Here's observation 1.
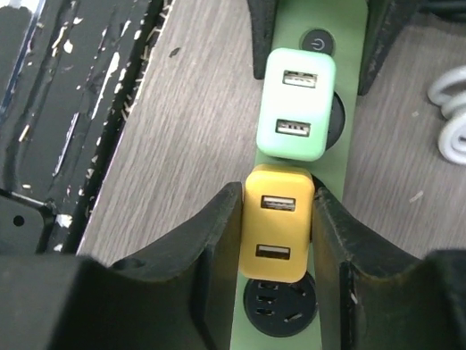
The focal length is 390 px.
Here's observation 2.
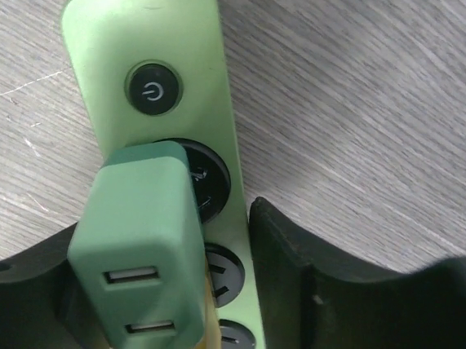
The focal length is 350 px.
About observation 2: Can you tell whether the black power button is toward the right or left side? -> Left
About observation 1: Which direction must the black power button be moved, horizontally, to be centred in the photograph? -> Left
